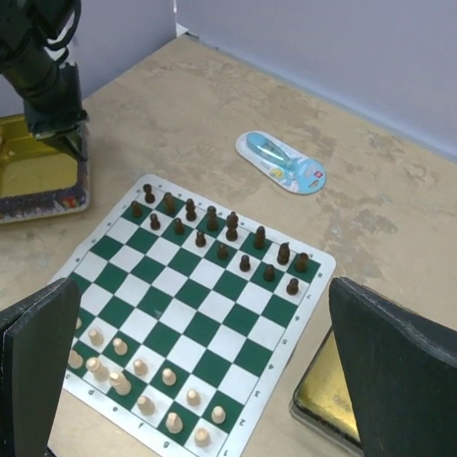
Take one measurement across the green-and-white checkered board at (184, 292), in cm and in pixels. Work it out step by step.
Actual size ≈ 33.5 cm
Edge pixels: (117, 425), (227, 208)
Size in the image = √((227 − 117)² + (425 − 208)²) = 243 px
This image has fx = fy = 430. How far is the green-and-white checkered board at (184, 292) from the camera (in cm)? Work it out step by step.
Depth = focal length × actual size ÷ size in the image = 430 × 33.5 ÷ 243 = 59.3 cm
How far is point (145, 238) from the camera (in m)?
0.63
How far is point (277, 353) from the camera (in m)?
0.53
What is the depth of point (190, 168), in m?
0.71
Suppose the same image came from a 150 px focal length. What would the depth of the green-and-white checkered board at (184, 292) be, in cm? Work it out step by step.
Depth = focal length × actual size ÷ size in the image = 150 × 33.5 ÷ 243 = 20.7 cm
